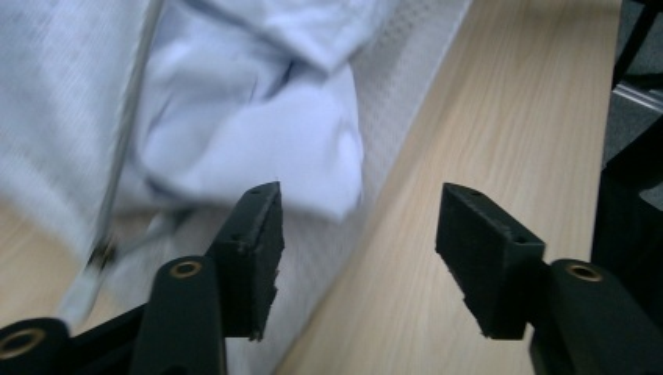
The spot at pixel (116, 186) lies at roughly 16.6 cm from the camera.
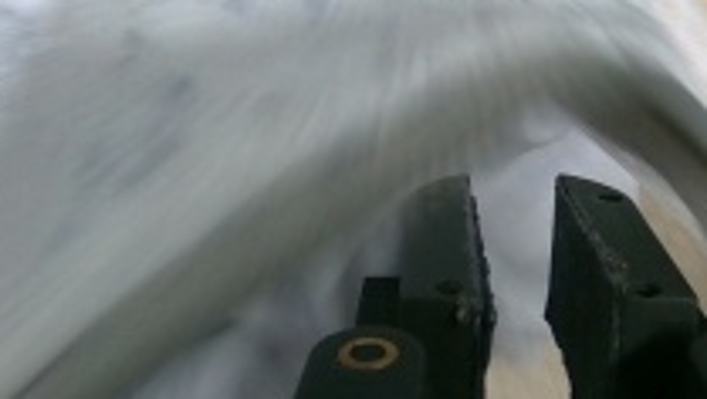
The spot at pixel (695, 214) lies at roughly 17.8 cm from the camera.
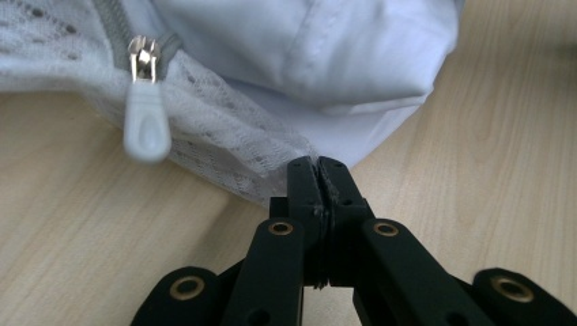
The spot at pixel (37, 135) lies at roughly 11.5 cm from the camera.
